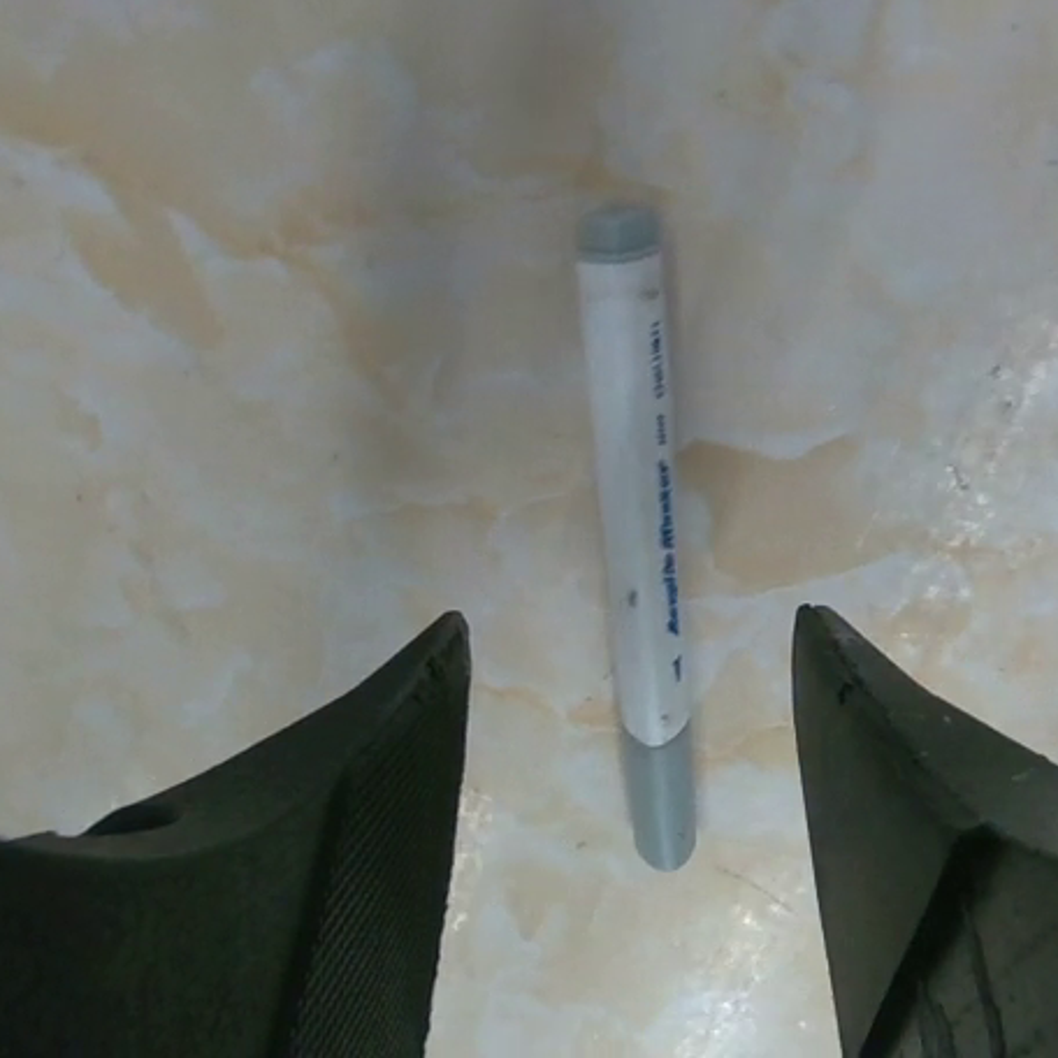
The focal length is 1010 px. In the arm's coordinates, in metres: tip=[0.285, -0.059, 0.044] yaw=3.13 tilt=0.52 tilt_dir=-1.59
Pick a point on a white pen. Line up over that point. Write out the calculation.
White pen: pixel (639, 502)
Where the gripper would land: (637, 556)
Error right in the image ≈ 0.000 m
Error up in the image ≈ 0.009 m
Image right, in the arm's axes = (cos(yaw), sin(yaw)) = (cos(3.13), sin(3.13)) = (-1.000, 0.012)
Image up, in the arm's axes = (-sin(yaw), cos(yaw)) = (-0.012, -1.000)
Move = error right × image right + error up × image up = 0.000 × (-1.000, 0.012) + 0.009 × (-0.012, -1.000) = (0.000, -0.009) m
Target = tip + move = (0.285, -0.059) + (0.000, -0.009) = (0.285, -0.068) m
Length of the move = √(0.000² + (-0.009)²) = 0.009 m
Lined up to begin with (within 0.02 m)? 0.009 < 0.02, so yes
